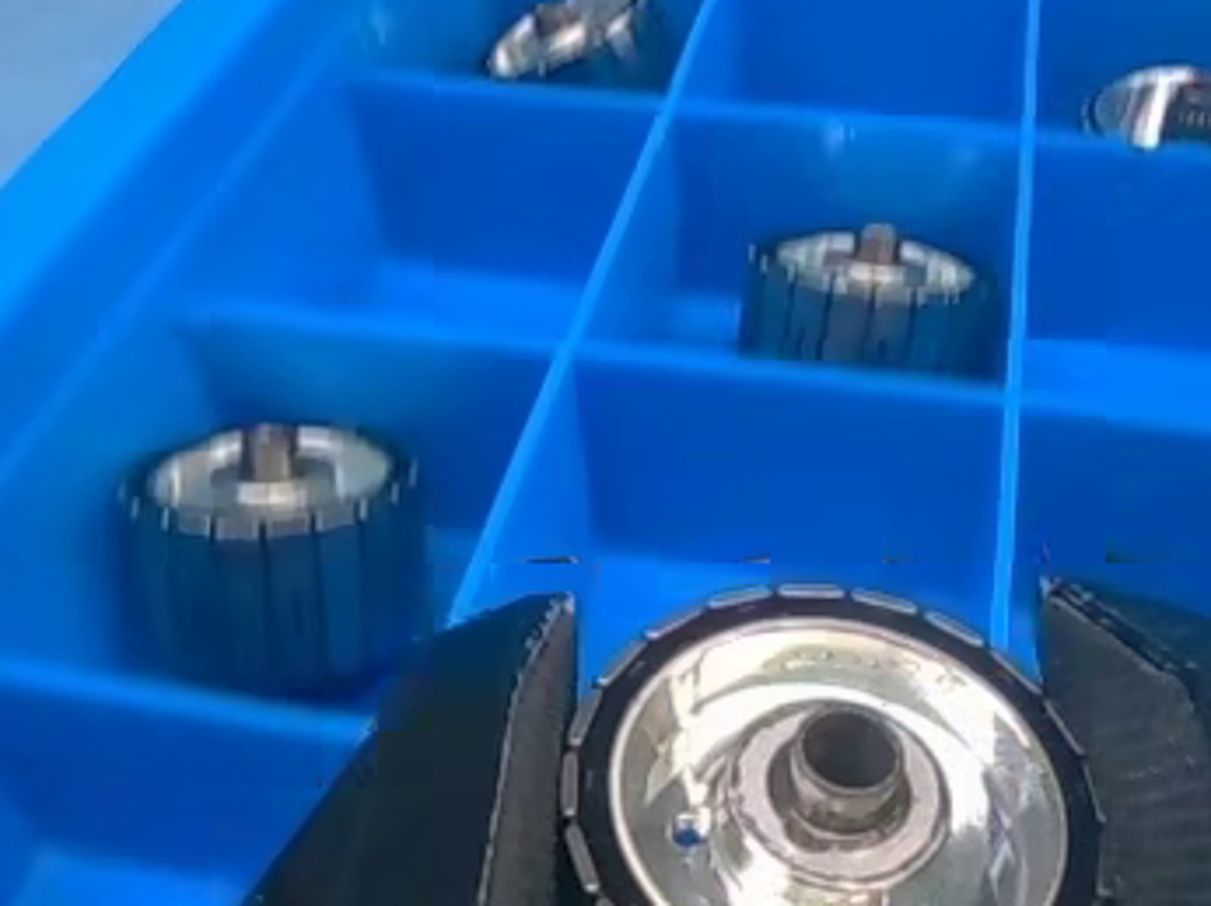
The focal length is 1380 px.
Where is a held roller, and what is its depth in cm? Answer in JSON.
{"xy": [827, 862], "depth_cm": 8.9}
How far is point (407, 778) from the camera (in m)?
0.076
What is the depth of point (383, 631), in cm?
15.6
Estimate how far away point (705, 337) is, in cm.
20.2
